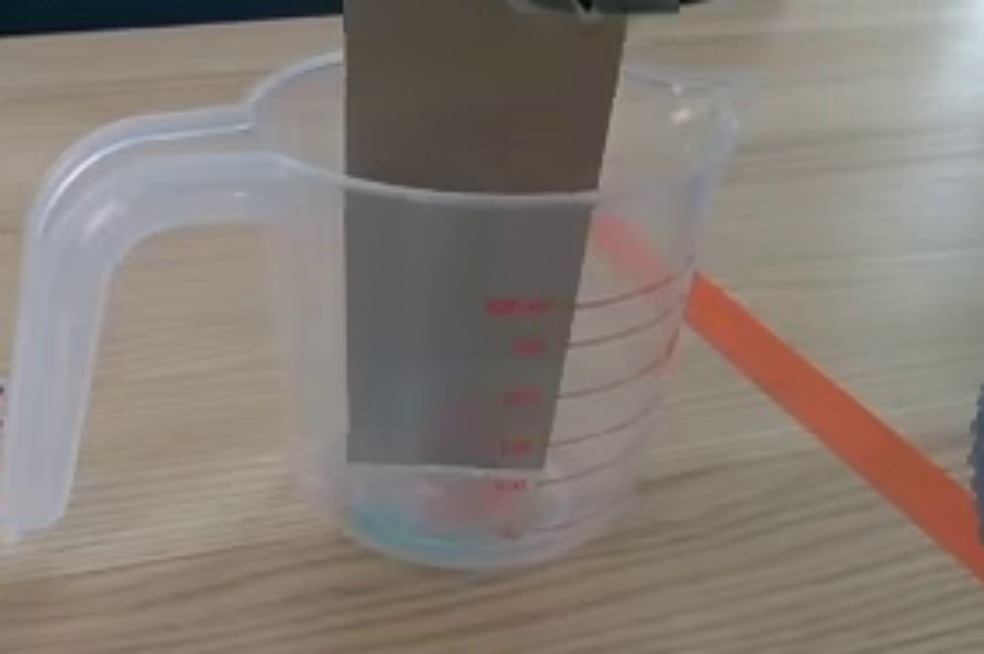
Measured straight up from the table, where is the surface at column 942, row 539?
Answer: Its height is 0.0 cm.
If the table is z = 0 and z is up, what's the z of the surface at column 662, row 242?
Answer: Its height is 7.3 cm.
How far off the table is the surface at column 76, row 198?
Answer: It's 7.6 cm up.
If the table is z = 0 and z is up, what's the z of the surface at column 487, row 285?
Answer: Its height is 6.9 cm.
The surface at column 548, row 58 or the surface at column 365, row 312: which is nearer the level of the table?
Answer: It's the surface at column 365, row 312.
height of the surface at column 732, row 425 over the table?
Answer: Its height is 0.0 cm.
